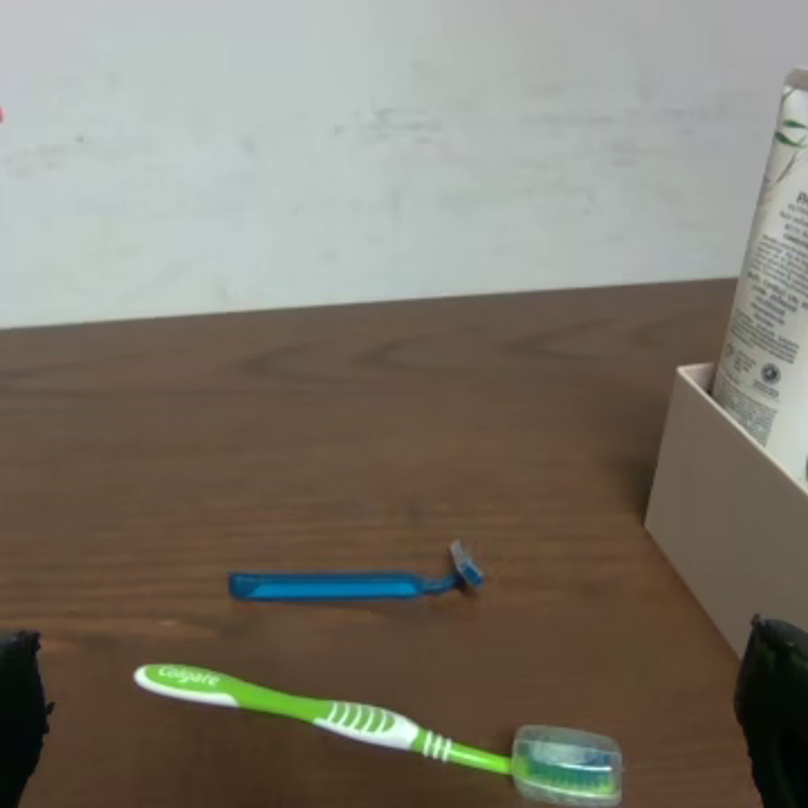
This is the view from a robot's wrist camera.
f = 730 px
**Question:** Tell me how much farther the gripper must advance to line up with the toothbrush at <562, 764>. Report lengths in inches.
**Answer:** 3.8 inches

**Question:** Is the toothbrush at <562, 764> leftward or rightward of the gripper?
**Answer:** right

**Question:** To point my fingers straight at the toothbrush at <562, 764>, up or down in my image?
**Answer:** down

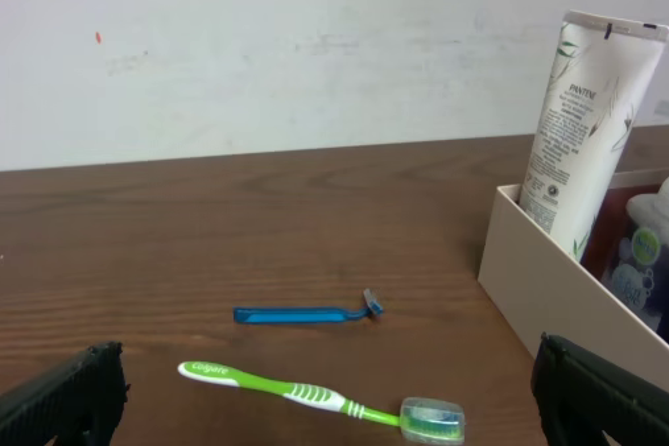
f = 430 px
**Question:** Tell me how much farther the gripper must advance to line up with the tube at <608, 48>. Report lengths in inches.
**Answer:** 7.1 inches

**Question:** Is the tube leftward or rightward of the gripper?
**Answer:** right

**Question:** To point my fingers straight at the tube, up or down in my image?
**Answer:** up

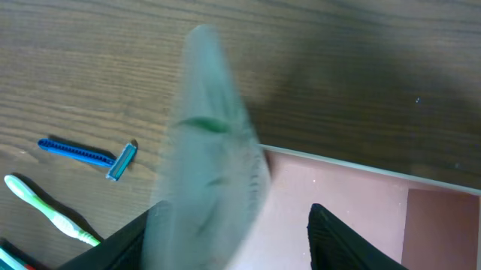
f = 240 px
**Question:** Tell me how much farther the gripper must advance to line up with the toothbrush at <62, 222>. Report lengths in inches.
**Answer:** 4.7 inches

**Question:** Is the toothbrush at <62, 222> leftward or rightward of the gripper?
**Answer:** left

